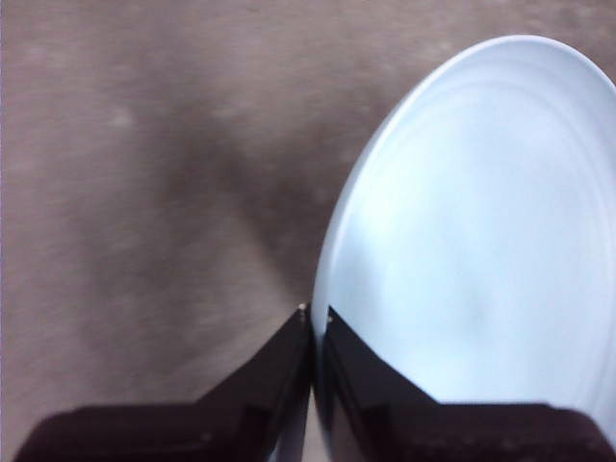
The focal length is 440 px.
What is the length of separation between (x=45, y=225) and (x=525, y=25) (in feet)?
1.335

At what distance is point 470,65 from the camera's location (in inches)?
6.00

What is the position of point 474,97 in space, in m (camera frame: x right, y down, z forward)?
(0.058, -0.049, 0.160)

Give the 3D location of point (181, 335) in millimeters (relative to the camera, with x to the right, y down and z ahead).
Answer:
(-85, 66, 279)

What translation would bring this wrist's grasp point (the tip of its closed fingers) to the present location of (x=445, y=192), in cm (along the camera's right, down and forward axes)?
(4.9, -4.1, 3.1)

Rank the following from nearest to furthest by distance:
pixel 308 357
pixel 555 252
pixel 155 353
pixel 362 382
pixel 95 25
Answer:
pixel 362 382 < pixel 308 357 < pixel 555 252 < pixel 155 353 < pixel 95 25

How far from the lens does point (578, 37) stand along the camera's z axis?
38.1cm

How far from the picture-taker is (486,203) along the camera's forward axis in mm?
176

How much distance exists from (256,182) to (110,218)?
100mm

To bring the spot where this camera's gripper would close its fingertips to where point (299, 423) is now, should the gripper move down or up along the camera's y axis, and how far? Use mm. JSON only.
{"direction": "down", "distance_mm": 19}

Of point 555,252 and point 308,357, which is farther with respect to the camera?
point 555,252

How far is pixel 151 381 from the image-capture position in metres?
0.270

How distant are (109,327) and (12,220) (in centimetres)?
9.7

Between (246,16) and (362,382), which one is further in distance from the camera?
(246,16)

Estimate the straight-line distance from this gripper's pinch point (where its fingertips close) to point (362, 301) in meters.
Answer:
0.022

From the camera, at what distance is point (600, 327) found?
21.1 cm

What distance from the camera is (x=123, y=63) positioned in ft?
1.067

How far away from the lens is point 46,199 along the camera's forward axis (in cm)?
29.3

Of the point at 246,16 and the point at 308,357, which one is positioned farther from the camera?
the point at 246,16

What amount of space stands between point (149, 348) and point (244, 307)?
0.208 feet

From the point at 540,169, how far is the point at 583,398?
0.108 metres

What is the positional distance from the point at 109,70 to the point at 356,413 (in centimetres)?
32.9

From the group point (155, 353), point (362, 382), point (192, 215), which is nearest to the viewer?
point (362, 382)

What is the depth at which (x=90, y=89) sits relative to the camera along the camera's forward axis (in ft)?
1.040

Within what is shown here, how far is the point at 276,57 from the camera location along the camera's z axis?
341 millimetres

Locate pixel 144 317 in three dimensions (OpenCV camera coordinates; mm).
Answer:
(-109, 55, 280)

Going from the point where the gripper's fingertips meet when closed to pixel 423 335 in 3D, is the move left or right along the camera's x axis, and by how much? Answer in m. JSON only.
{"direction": "right", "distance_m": 0.040}
